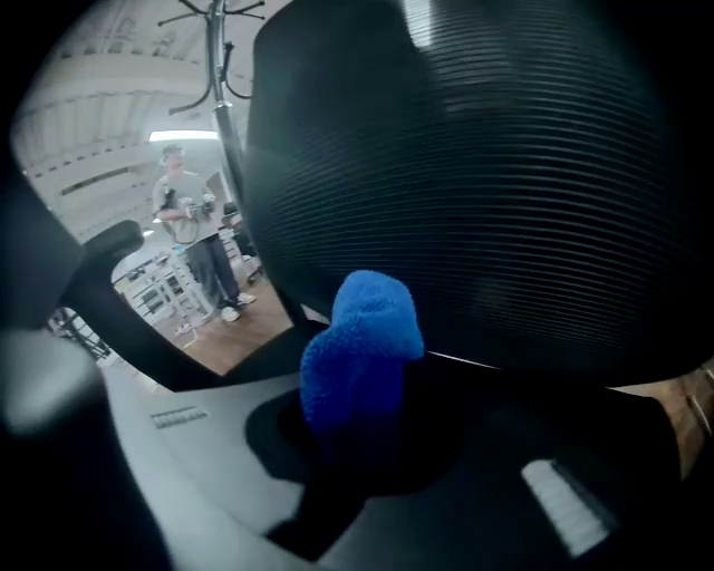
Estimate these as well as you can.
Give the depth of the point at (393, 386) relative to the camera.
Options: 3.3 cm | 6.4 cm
6.4 cm
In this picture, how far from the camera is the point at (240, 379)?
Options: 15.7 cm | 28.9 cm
15.7 cm
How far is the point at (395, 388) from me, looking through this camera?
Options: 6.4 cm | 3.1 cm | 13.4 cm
6.4 cm
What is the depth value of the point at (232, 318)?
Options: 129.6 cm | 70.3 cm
129.6 cm
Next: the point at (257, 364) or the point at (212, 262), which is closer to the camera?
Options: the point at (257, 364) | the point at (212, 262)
the point at (257, 364)
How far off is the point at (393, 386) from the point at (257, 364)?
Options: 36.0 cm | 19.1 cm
19.1 cm
